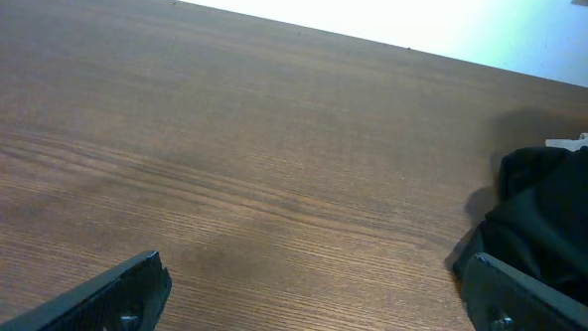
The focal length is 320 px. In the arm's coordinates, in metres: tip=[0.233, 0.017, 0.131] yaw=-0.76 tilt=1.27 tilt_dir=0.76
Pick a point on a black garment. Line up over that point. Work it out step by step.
Black garment: pixel (575, 207)
Where the gripper would land: below the picture
Gap right in the picture ≈ 0.223 m
Gap up in the picture ≈ 0.112 m
Picture right, in the arm's axes = (cos(yaw), sin(yaw)) = (cos(-0.76), sin(-0.76)) = (0.725, -0.689)
Picture up, in the arm's axes = (-sin(yaw), cos(yaw)) = (0.689, 0.725)
Move = gap right × picture right + gap up × picture up = 0.223 × (0.725, -0.689) + 0.112 × (0.689, 0.725) = (0.239, -0.072) m
Target = tip + move = (0.233, 0.017) + (0.239, -0.072) = (0.472, -0.055) m
Distance to move = √(0.239² + (-0.072)²) = 0.250 m
Already lined up (within 0.02 m)? 0.250 ≥ 0.02, so no
